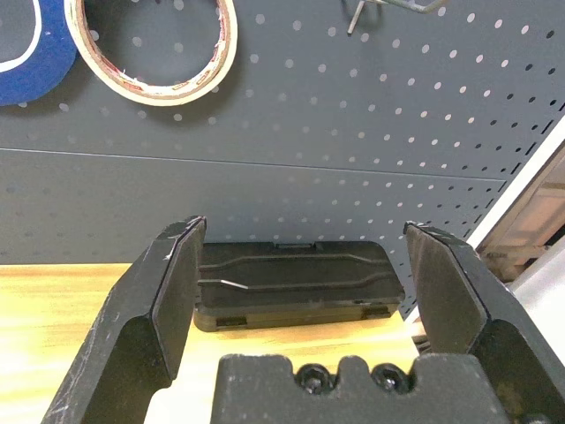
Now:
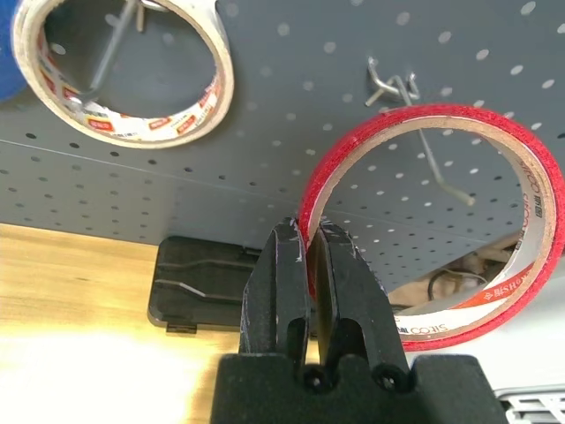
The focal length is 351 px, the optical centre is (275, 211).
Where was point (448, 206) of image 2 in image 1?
[455, 140]
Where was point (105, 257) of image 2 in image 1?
hidden
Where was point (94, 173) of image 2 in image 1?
[127, 173]
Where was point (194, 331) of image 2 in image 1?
[245, 326]
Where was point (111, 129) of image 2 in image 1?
[142, 91]
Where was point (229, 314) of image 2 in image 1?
[276, 302]
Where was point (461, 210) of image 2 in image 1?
[468, 143]
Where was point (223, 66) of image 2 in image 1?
[227, 8]
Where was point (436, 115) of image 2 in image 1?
moved
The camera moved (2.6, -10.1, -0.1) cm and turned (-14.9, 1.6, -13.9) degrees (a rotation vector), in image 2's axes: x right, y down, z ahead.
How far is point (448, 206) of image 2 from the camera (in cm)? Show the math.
In image 1: (455, 140)
Lens distortion: small
With the camera's turn undone = (455, 140) rotated by (14.9, -1.6, 13.9) degrees = (479, 89)
Parallax in y = 89 - 206 = -117 px
Pixels from centre = 89 - 211 = -122 px
Depth = (focal length × move down - pixels from centre × move ahead) / parallax = (351 × (-10.1) - (-122) × (-0.1)) / (-117) = (-3545.1 - 12.2) / (-117) = -3557.3 / (-117) = 30.4 cm
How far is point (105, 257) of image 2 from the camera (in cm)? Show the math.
In image 1: hidden, so can't triangulate
Estimated depth ≈ 34.3 cm
